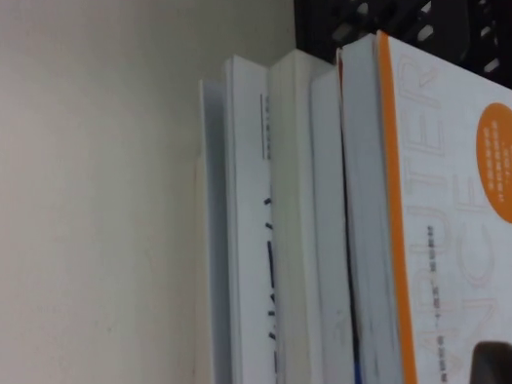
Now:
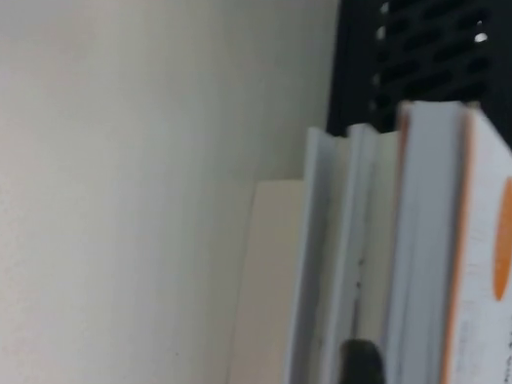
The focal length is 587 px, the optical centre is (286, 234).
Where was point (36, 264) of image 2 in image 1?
out of view
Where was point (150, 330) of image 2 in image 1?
[66, 305]
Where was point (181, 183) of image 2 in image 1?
[90, 164]
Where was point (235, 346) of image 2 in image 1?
[191, 324]
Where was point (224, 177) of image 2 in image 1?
[150, 157]
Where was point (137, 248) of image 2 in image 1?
[36, 225]
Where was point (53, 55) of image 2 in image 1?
out of view
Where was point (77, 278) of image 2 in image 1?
out of view
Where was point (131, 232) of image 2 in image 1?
[26, 211]
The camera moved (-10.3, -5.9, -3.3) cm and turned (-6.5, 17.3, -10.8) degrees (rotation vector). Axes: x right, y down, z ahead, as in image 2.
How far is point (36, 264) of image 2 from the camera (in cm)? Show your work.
Same point in image 1: out of view, so can't triangulate
Depth ≈ 18.9 cm
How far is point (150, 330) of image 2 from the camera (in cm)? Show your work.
Same point in image 1: (66, 305)
Lens distortion: small
With the camera's turn undone = (66, 305) rotated by (6.5, -17.3, 10.8) degrees = (-173, 176)
Parallax in x = -173 - 150 = -323 px
Pixels from centre = -173 - 286 = -459 px
Depth = (focal length · move right - pixels from centre · move ahead) / parallax = (587 · (-10.3) - (-459) · (-3.3)) / (-323) = (-6046.1 - 1514.7) / (-323) = -7560.8 / (-323) = 23.4 cm
